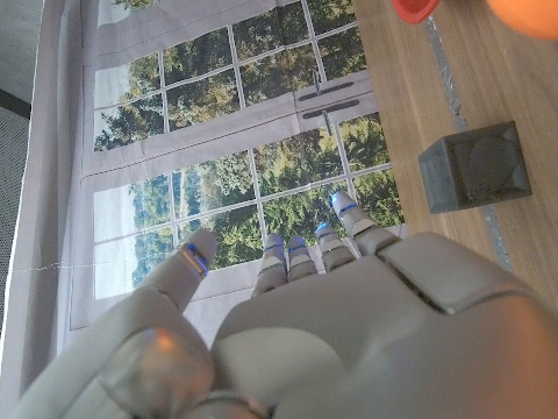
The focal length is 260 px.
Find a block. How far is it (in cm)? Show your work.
Location: (474, 169)
Opposite edges: (465, 131), (481, 204)
Size in the image = √((481 - 465)² + (204 - 131)²) = 75 px
Real size ≈ 5.5 cm
Distance = focal length · real size / size in the image = 260 · 5.5 / 75 = 19.1 cm
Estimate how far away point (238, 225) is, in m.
0.568
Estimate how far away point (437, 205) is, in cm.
23.5
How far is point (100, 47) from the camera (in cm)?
75.2
